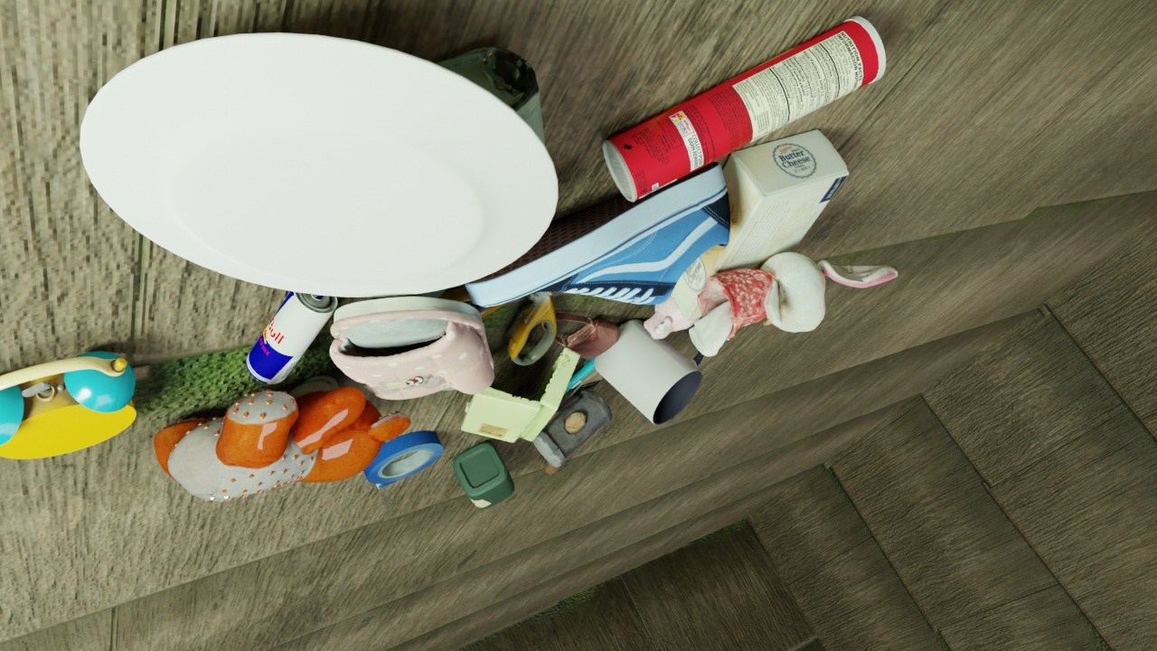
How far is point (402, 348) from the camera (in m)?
0.65
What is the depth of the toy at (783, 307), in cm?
81.0
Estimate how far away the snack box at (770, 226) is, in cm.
82.0
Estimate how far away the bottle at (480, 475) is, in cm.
110.7
